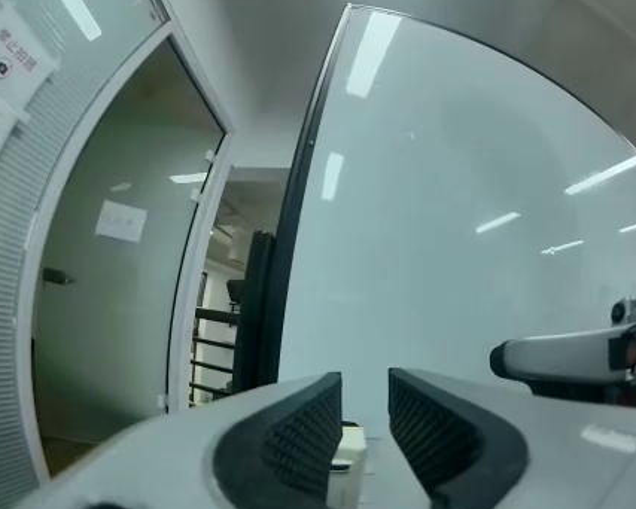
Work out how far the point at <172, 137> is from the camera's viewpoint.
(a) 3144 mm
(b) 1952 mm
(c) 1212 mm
c
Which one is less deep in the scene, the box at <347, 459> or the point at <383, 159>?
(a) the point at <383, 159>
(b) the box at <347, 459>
b
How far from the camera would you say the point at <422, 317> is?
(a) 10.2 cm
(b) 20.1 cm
b
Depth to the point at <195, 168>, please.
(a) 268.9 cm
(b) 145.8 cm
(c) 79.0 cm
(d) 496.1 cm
b
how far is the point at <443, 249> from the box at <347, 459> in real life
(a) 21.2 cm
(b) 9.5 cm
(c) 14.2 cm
a
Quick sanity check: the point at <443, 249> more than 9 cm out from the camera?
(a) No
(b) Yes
b
